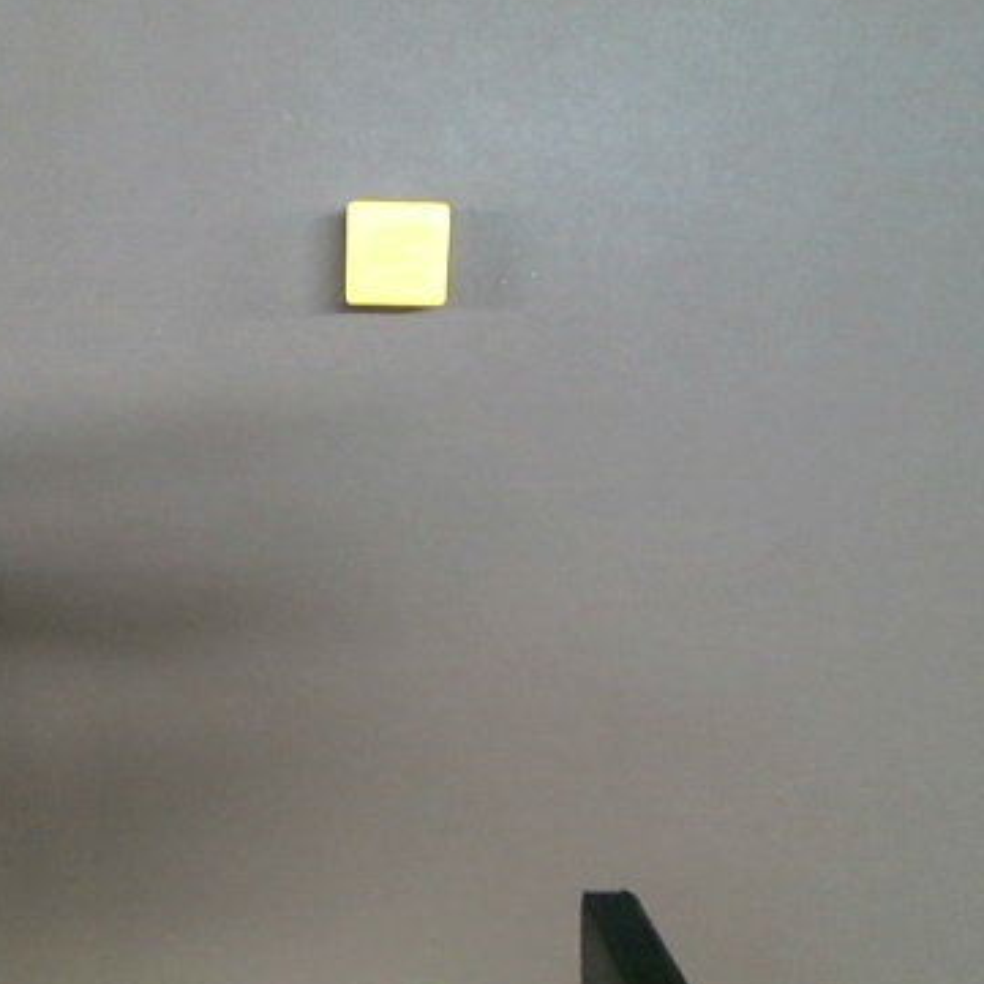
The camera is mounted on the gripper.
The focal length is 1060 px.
quick check: the block left or right of the tool tip
Right.
As the gripper's camera sees it, which way, up or down, to aim at the block?
Up.
Would the hand remain short of the block following a 30 cm forward move along its axis? Answer yes or no.
Yes.
